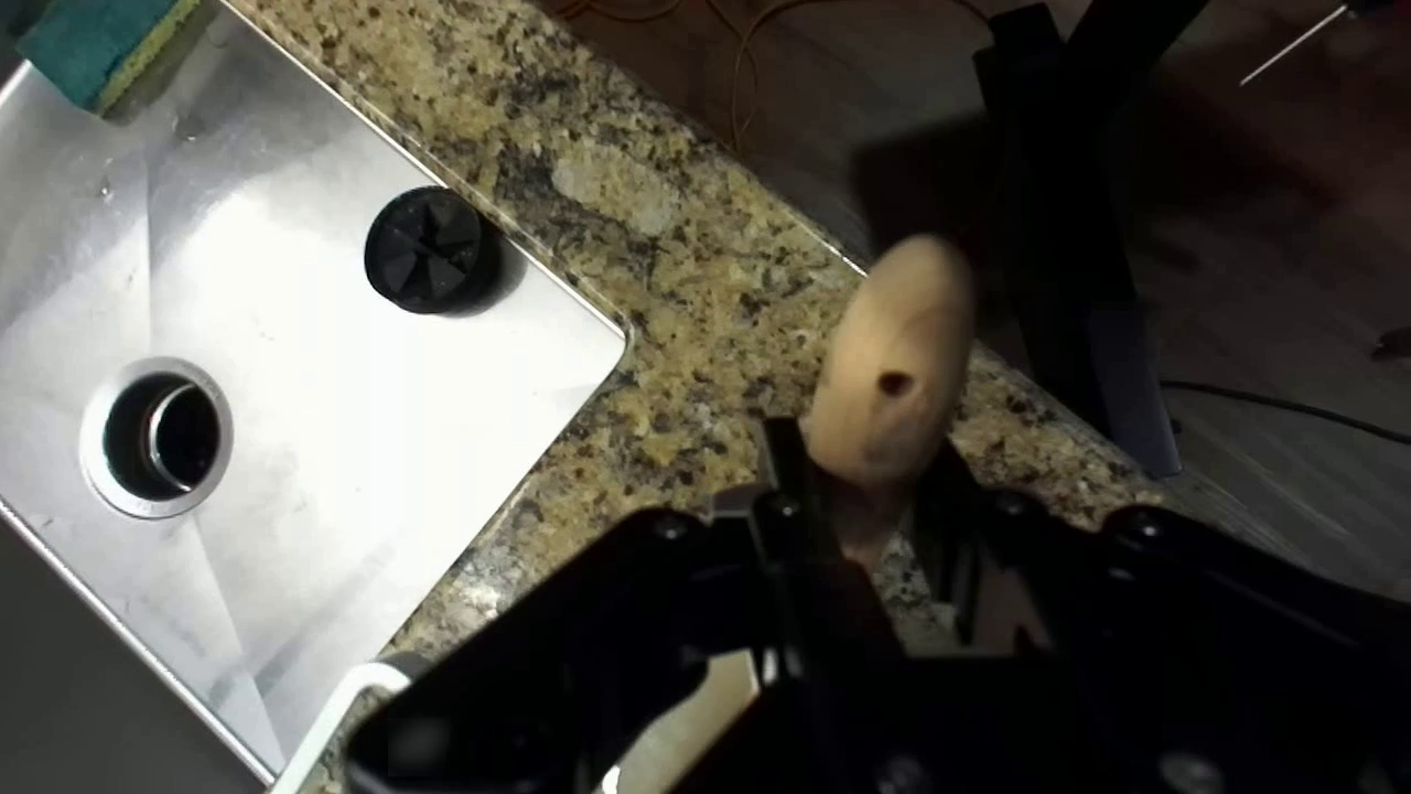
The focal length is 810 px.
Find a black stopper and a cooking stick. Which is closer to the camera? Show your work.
Black stopper: at (429, 253), depth: about 51.6 cm
Cooking stick: at (898, 352), depth: about 13.1 cm
Comparison: 13.1 < 51.6
Closer to the camera: cooking stick
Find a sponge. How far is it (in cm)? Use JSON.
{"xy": [105, 51], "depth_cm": 55.5}
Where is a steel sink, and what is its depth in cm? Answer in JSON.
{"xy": [330, 365], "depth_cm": 55.4}
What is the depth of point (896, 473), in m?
0.146
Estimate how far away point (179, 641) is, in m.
0.546
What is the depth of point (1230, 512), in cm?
111.6
